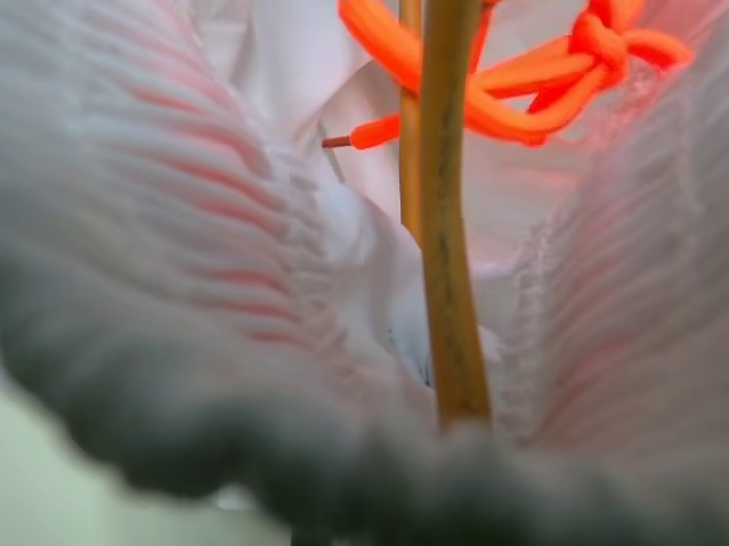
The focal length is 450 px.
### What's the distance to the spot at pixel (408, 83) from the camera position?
About 10 cm.

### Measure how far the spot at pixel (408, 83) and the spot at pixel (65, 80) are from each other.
About 7 cm.

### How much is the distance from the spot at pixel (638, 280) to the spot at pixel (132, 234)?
About 9 cm.

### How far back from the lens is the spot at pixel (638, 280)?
About 9 cm.

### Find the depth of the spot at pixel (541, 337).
About 10 cm.

